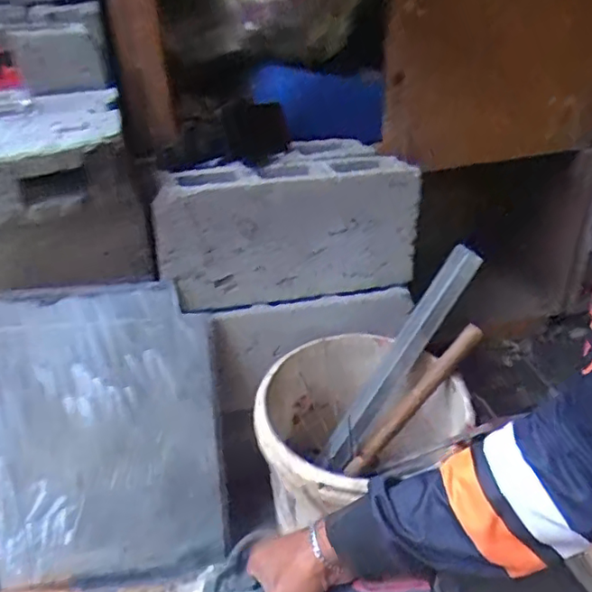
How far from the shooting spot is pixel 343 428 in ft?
2.893

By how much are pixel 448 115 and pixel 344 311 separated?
17.59 inches

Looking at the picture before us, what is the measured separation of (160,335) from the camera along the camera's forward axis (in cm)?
85.5

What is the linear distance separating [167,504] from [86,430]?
18.2 centimetres

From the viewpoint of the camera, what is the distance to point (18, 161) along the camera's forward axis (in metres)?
0.657

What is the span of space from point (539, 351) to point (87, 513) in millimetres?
1072

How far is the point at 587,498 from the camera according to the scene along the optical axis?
1.330 feet

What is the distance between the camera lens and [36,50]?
776mm

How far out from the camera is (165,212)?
2.561 feet

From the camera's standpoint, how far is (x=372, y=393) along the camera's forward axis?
33.39 inches

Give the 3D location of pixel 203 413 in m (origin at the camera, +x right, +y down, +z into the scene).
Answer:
(-0.148, 0.188, 0.914)

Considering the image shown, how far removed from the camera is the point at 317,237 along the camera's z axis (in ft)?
2.829

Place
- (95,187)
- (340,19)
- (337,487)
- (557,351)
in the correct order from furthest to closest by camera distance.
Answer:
1. (557,351)
2. (340,19)
3. (95,187)
4. (337,487)

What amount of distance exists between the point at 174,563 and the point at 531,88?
1.082 m

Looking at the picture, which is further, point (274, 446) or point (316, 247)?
point (316, 247)

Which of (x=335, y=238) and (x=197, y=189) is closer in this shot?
(x=197, y=189)

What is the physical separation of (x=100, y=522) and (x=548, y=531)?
0.717 m

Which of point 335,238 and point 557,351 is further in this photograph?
point 557,351

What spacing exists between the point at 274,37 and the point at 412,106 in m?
0.285

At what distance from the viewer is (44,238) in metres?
0.798

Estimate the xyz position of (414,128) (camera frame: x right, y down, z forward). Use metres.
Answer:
(0.224, -0.317, 1.083)

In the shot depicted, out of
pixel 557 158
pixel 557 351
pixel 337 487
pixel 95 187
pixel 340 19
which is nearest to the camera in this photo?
pixel 337 487

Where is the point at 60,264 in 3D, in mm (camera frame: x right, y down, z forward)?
(-359, -47, 871)
